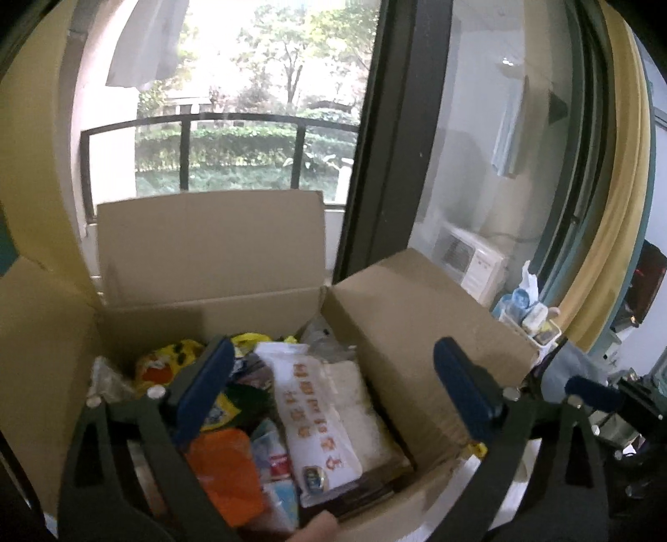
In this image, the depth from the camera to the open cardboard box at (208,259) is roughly 240 millimetres.
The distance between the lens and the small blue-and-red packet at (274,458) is 143 millimetres.
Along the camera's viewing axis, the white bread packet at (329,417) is 169 millimetres out.
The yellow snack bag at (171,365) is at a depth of 206 millimetres.
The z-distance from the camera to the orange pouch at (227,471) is 100 millimetres.
